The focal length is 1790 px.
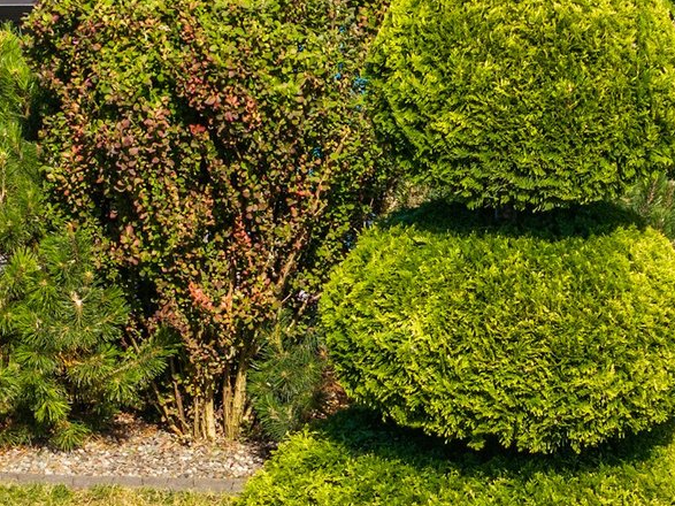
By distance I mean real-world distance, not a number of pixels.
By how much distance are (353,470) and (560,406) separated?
0.62m

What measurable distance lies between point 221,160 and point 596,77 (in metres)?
2.11

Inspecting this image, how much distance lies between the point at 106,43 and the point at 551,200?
7.34 feet

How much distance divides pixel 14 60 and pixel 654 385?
11.7 feet

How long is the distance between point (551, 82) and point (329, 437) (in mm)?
1198

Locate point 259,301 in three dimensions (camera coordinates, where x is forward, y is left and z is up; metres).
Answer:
(6.38, 0.28, -0.17)

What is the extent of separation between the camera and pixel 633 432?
15.1 ft

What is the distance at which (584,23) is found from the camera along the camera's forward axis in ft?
14.3

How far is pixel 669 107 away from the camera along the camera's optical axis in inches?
175

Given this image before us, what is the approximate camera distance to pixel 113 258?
6480 millimetres

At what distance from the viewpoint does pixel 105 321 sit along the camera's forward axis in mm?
6527

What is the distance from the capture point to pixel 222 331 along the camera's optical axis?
6.42 meters

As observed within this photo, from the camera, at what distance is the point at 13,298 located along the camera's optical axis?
652 cm

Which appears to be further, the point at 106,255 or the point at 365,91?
the point at 106,255

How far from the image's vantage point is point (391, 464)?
467cm

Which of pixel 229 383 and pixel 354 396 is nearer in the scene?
pixel 354 396

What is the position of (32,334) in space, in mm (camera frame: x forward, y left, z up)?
(6472, 1097, -293)

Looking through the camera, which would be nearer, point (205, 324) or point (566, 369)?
point (566, 369)

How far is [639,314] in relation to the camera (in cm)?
440

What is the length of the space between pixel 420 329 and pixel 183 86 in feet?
6.23

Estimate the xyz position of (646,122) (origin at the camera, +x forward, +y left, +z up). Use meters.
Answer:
(4.40, -0.77, 0.32)
